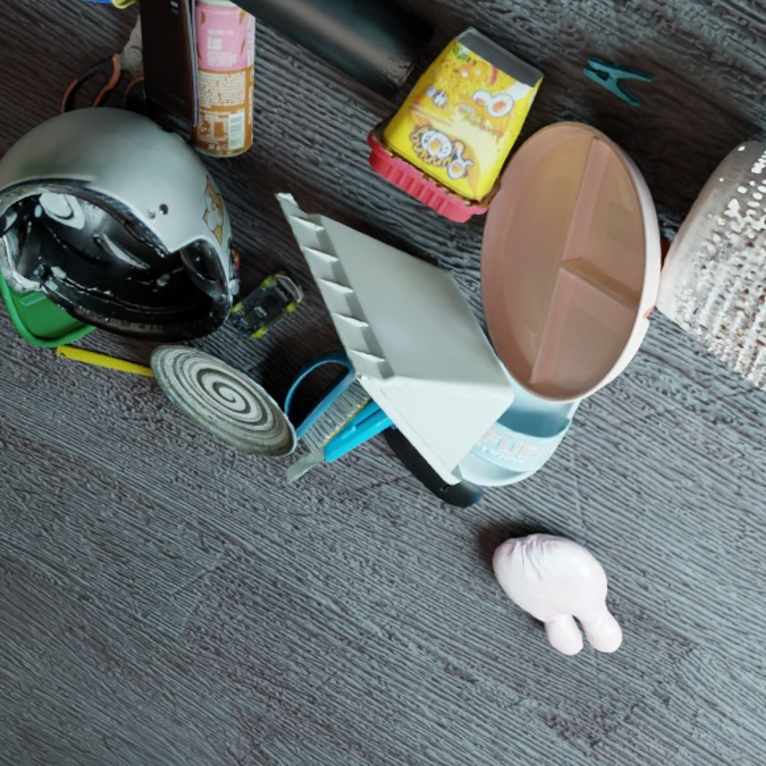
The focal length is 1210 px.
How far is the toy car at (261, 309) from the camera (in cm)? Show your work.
Edges: (238, 331), (295, 281)
True size ≈ 7.6 cm
Apparent size = √((295 − 238)² + (331 − 281)²) = 76 px
Distance = focal length × true size ÷ apparent size = 1210 × 7.6 ÷ 76 = 121.0 cm
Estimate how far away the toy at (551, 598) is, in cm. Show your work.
Edges: (513, 537), (614, 651)
True size ≈ 16.1 cm
Apparent size = √((614 − 513)² + (651 − 537)²) = 152 px
Distance = focal length × true size ÷ apparent size = 1210 × 16.1 ÷ 152 = 128.2 cm
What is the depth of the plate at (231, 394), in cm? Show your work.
Edges: (152, 354), (293, 448)
True size ≈ 17.6 cm
Apparent size = √((293 − 152)² + (448 − 354)²) = 169 px
Distance = focal length × true size ÷ apparent size = 1210 × 17.6 ÷ 169 = 126.0 cm
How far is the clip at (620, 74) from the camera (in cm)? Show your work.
Edges: (583, 73), (640, 101)
True size ≈ 5.1 cm
Apparent size = √((640 − 583)² + (101 − 73)²) = 64 px
Distance = focal length × true size ÷ apparent size = 1210 × 5.1 ÷ 64 = 96.4 cm
